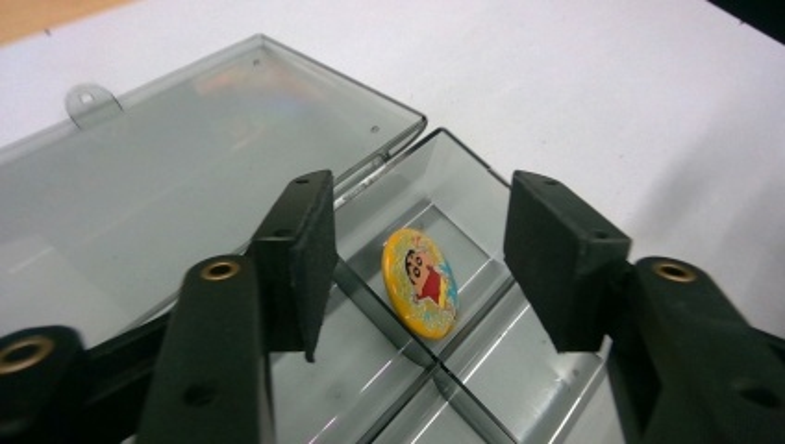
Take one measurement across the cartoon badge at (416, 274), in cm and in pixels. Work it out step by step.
True size: about 4.3 cm
Edge pixels: (399, 229), (440, 337)
Apparent size = sqrt((440 - 399)^2 + (337 - 229)^2) = 116 px
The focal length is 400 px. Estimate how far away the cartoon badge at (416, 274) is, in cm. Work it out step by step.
Depth = focal length * true size / apparent size = 400 * 4.3 / 116 = 14.8 cm
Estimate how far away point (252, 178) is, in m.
0.187
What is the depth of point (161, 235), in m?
0.168
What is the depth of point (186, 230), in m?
0.171
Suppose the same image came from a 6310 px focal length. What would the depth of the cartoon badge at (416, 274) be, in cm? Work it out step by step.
Depth = focal length * true size / apparent size = 6310 * 4.3 / 116 = 233.9 cm
